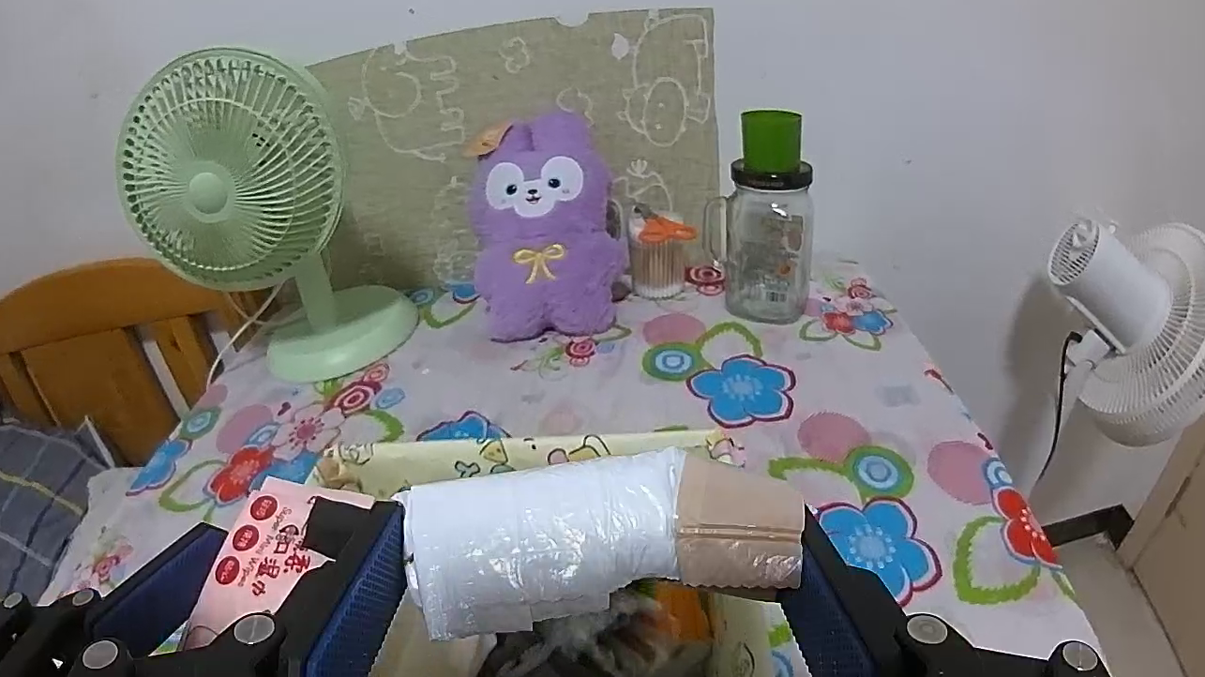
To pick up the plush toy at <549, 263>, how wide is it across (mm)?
121 mm
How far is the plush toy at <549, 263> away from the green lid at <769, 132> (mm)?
219 mm
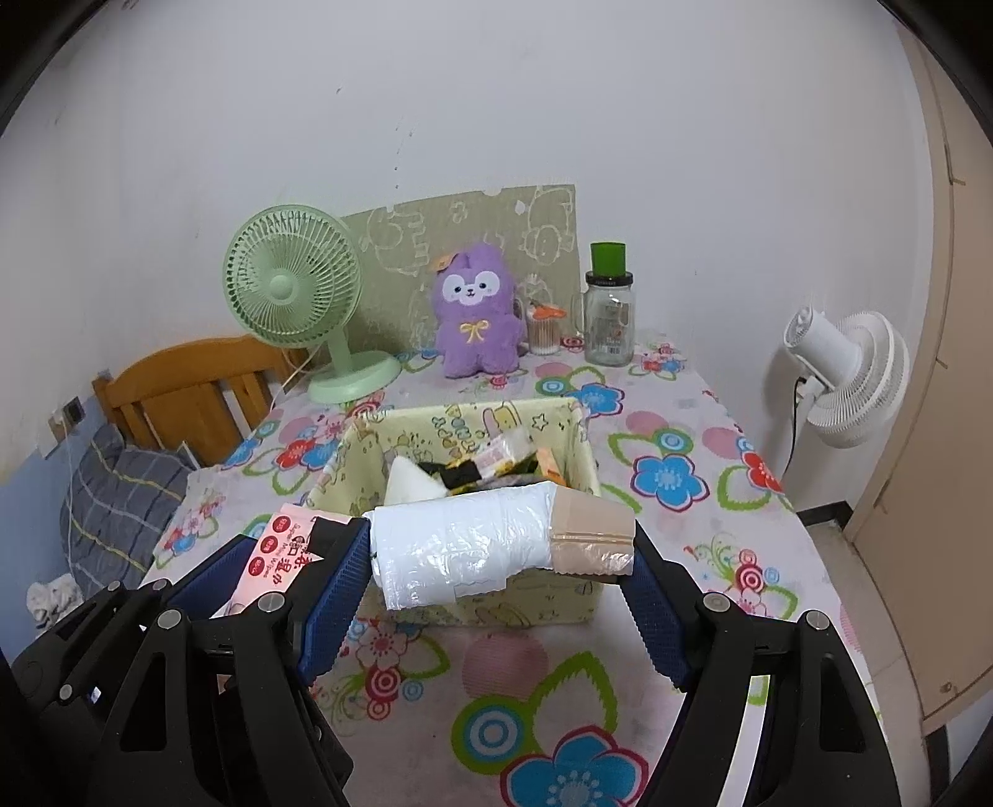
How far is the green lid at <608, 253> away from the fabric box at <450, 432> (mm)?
354 mm
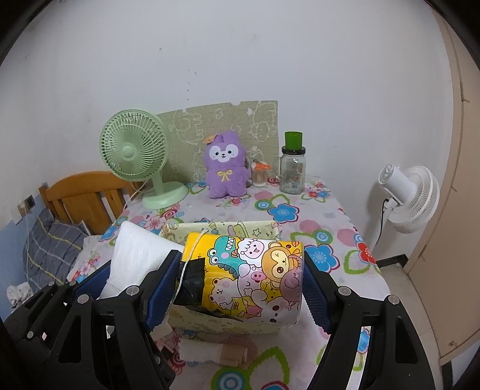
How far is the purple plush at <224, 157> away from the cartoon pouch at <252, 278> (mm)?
495 mm
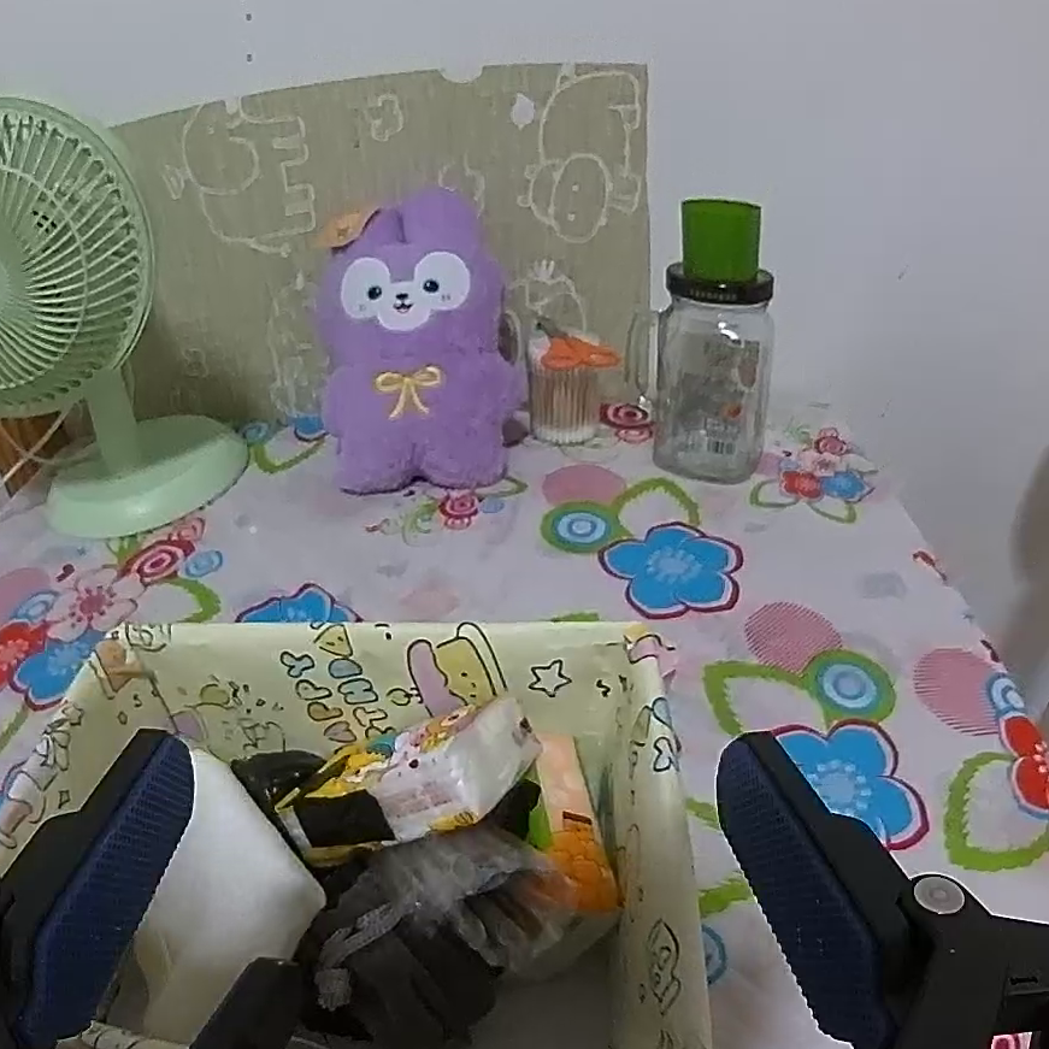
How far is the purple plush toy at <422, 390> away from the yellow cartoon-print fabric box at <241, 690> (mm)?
279 mm
